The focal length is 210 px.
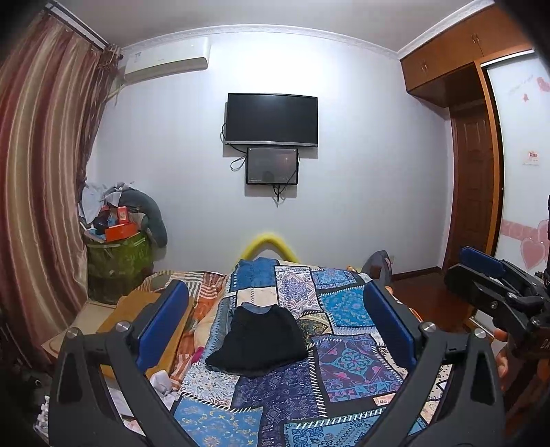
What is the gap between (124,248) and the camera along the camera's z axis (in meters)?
1.16

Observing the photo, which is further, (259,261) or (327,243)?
(327,243)

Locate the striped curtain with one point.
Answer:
(45, 193)

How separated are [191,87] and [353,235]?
6.266 feet

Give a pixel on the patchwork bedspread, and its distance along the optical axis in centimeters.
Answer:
[347, 364], 39.8 centimeters

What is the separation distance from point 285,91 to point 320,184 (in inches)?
32.96

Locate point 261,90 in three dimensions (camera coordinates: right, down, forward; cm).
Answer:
(-11.8, -106.3, 147.6)

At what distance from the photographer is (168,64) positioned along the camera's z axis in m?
1.24

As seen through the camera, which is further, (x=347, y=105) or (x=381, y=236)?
(x=381, y=236)

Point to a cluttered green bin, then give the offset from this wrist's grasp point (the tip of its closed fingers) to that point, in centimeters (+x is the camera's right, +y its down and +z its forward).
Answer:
(117, 261), offset (-111.2, 24.7, 102.0)

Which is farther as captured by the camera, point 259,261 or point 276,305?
point 259,261

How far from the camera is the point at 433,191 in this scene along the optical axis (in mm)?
1810

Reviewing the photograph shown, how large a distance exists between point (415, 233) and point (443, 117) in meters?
1.47

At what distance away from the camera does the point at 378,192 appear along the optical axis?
174.1cm

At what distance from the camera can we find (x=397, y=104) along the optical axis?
1.60 m

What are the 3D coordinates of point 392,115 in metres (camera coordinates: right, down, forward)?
(1.120, -1.025, 1.616)

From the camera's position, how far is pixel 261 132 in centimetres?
147.5

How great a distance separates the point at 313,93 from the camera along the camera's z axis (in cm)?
152.1

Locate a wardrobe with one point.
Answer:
(474, 193)

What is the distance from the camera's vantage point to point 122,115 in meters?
1.36

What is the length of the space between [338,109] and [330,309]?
5.158 feet
